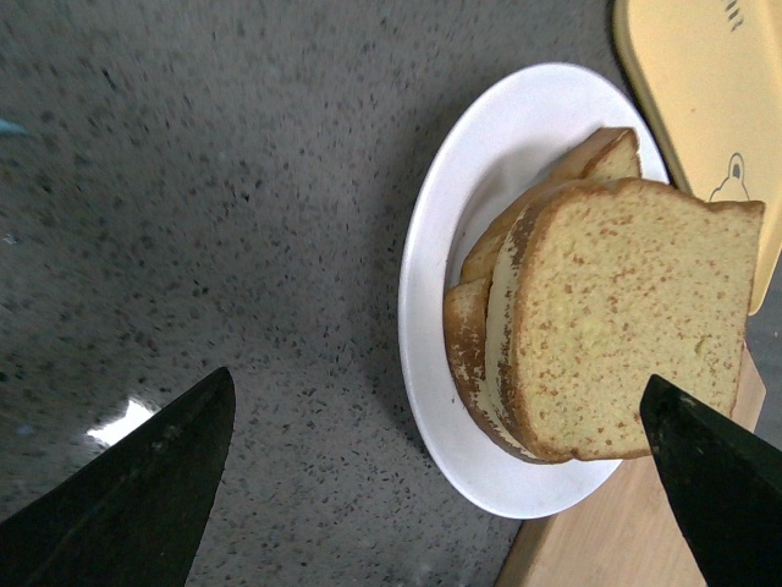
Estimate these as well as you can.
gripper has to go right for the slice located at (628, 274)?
Yep
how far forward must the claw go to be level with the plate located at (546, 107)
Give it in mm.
134 mm.
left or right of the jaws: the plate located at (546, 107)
That's right.
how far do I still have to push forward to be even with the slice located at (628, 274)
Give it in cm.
Around 8.0 cm forward.
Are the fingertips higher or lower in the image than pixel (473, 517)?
In the image, the fingertips appear higher than pixel (473, 517).
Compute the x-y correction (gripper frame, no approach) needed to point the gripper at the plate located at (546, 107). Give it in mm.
You'd move 54 mm right and 36 mm up.
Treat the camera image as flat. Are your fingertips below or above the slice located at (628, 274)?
The fingertips appear below the slice located at (628, 274) in the camera image.
